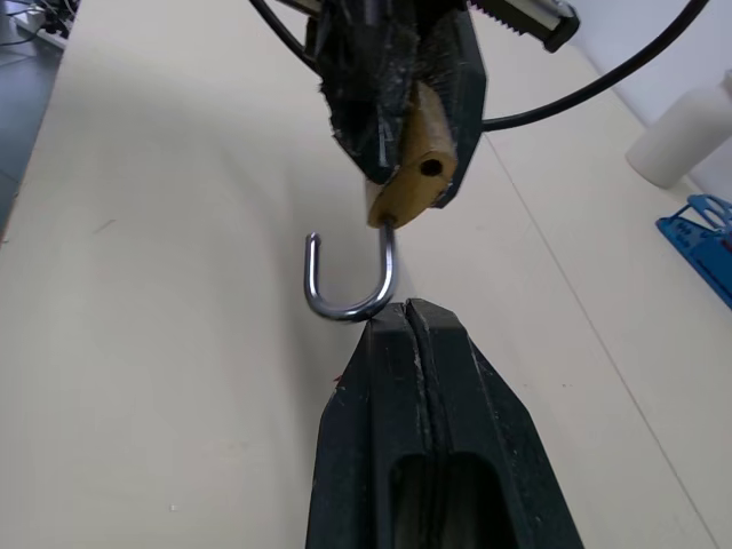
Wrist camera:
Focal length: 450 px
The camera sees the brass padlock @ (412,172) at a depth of 3.7 in.
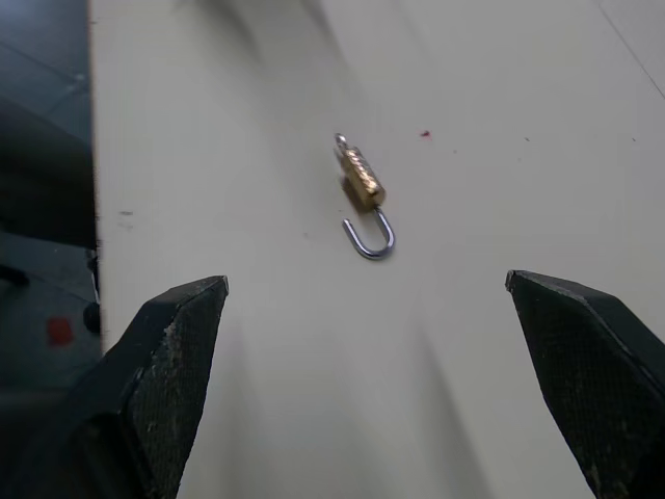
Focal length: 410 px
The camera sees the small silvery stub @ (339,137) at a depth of 8.0 in.
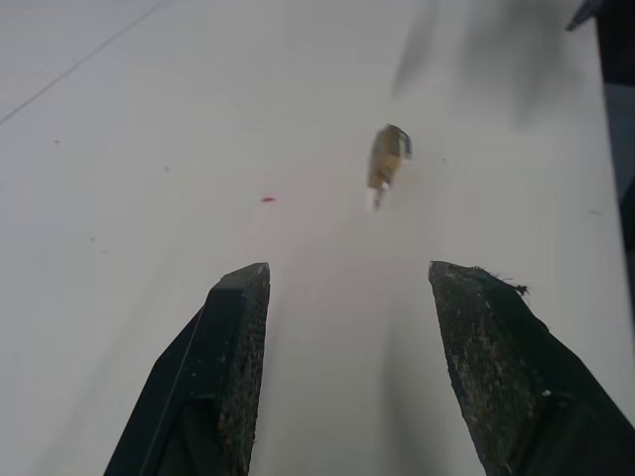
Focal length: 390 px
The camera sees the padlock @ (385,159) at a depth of 7.6 in.
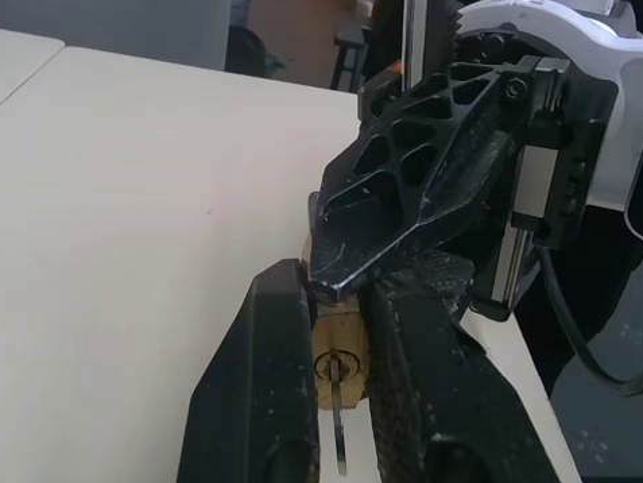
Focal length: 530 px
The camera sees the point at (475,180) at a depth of 4.2 in.
